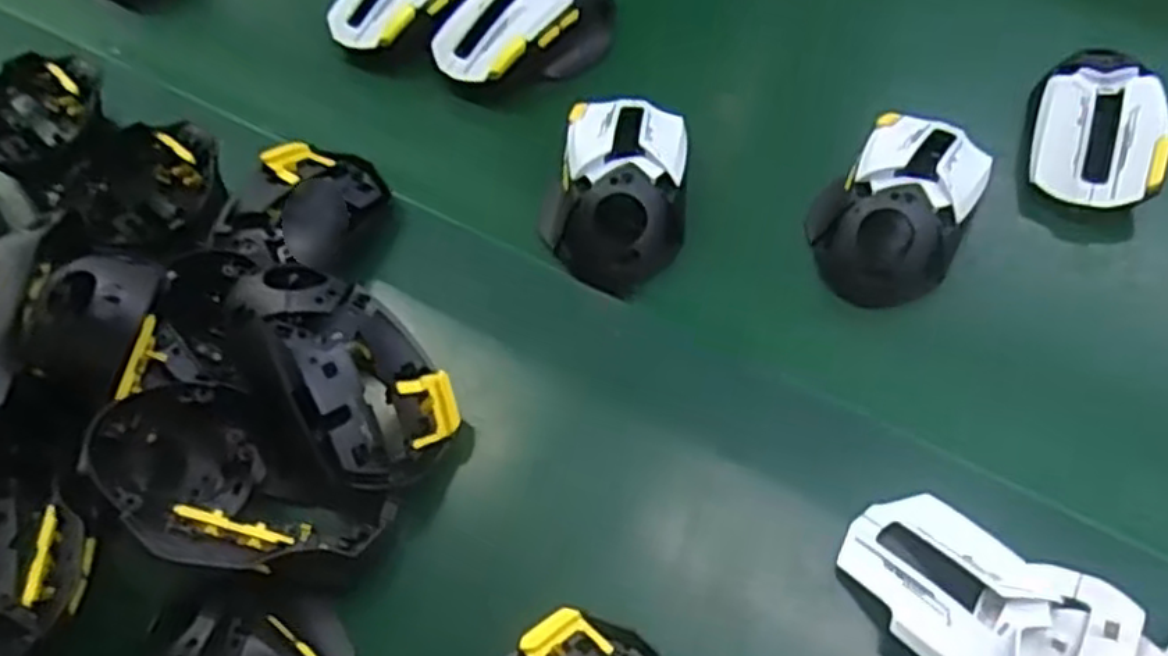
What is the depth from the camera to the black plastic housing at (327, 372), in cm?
39.7
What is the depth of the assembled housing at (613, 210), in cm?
48.1
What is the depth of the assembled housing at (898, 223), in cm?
46.5
